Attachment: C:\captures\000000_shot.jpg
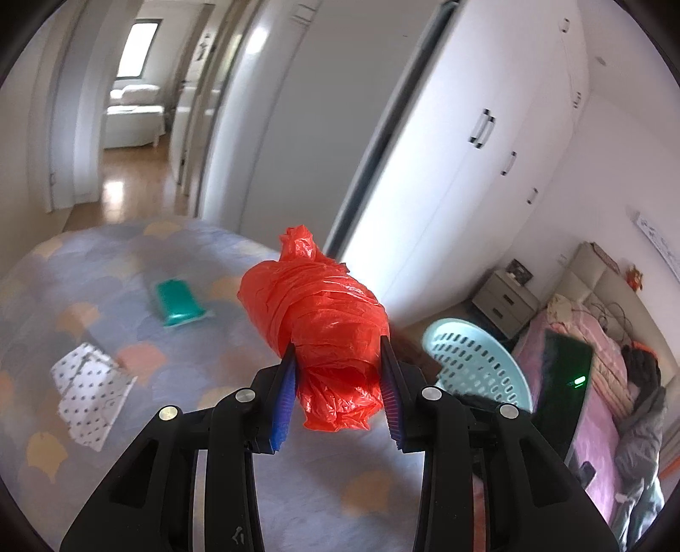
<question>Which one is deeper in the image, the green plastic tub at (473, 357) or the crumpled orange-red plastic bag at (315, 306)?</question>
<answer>the green plastic tub</answer>
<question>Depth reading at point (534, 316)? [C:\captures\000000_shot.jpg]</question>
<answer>~163.5 cm</answer>
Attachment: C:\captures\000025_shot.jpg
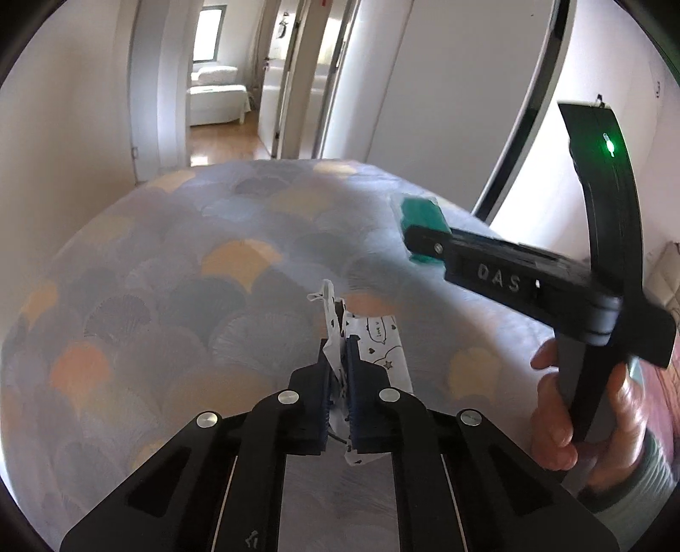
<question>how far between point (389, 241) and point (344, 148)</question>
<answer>~81.3 cm</answer>
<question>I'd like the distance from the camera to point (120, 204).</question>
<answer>~19.5 cm</answer>
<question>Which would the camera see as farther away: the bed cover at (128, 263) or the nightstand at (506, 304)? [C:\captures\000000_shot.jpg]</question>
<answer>the nightstand</answer>
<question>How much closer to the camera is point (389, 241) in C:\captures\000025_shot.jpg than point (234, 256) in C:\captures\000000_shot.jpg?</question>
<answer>9.9 cm</answer>
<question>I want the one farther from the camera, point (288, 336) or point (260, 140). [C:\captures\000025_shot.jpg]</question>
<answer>point (260, 140)</answer>
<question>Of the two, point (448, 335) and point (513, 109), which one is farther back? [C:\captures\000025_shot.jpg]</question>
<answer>point (513, 109)</answer>
